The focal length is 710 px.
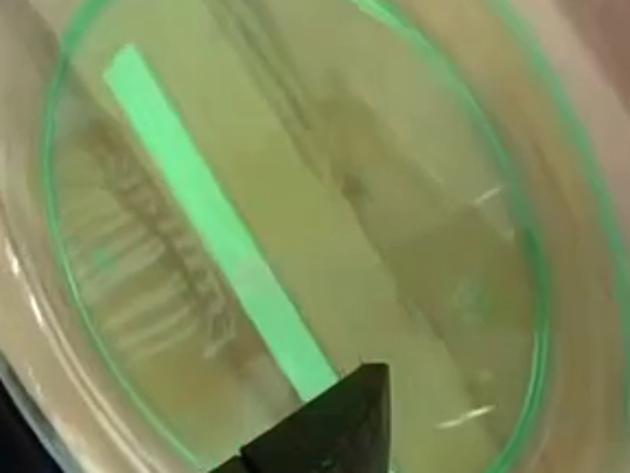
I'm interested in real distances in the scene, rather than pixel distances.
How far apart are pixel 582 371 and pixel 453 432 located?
3.1cm

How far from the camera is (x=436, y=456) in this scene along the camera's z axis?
0.135 m

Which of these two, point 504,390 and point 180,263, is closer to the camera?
point 504,390

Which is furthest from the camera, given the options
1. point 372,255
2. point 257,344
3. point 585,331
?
point 257,344

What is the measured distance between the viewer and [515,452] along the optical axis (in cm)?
12.3

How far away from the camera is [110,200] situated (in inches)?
6.68

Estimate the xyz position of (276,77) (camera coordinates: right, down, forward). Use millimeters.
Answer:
(-6, -28, 129)

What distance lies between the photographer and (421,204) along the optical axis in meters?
0.119

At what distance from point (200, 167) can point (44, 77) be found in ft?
0.149

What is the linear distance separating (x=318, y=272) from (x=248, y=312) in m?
0.023

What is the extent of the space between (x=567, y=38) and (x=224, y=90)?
0.217ft

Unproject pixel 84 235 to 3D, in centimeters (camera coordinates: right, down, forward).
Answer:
(-5.2, 0.0, 18.0)

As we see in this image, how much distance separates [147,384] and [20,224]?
0.051 meters

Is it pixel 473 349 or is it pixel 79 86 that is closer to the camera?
pixel 473 349

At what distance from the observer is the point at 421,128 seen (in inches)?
4.51

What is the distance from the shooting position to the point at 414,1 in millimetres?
108

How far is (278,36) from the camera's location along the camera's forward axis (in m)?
0.126

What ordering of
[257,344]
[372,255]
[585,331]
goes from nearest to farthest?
[585,331] → [372,255] → [257,344]

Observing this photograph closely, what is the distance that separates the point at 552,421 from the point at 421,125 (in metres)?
0.055

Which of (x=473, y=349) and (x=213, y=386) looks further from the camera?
(x=213, y=386)

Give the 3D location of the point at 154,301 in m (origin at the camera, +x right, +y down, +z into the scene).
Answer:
(-0.035, 0.015, 0.172)

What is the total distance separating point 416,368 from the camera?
0.131 m

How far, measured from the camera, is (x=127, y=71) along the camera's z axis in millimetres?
152
